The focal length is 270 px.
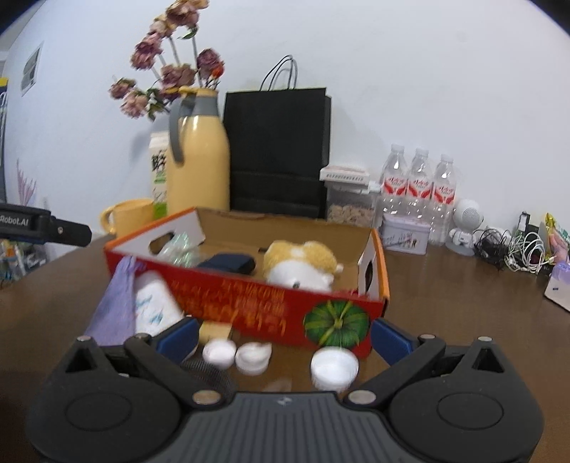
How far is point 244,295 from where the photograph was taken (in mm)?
238

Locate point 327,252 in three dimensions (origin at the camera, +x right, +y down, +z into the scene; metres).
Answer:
(0.057, -0.006, 0.358)

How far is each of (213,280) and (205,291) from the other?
0.017 m

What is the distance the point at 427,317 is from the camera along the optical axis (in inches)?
12.03

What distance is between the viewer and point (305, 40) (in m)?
0.521

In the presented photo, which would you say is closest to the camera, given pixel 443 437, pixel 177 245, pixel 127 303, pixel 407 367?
pixel 443 437

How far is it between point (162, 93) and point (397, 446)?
0.668 meters

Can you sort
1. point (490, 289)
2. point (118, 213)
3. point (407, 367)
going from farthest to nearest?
point (118, 213), point (490, 289), point (407, 367)

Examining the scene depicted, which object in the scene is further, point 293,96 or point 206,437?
point 293,96

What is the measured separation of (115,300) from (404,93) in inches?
27.50

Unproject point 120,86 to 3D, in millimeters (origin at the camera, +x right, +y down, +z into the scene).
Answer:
(-464, -480, 517)

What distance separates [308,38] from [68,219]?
1378mm

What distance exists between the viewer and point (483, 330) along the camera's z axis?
0.270 m

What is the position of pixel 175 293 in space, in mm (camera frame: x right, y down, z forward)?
(-117, 39, 262)

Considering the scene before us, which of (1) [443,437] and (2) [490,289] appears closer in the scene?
(1) [443,437]

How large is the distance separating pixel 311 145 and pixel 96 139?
0.939 m

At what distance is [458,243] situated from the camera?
55.7 centimetres

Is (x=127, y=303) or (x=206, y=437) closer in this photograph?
(x=206, y=437)

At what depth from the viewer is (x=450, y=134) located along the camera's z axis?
20.20 inches

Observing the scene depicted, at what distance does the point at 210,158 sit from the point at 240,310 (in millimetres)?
347

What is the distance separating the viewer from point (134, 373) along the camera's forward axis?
3.01 inches

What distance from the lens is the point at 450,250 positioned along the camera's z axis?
1.842ft

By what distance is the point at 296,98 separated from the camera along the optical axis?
1.628 ft
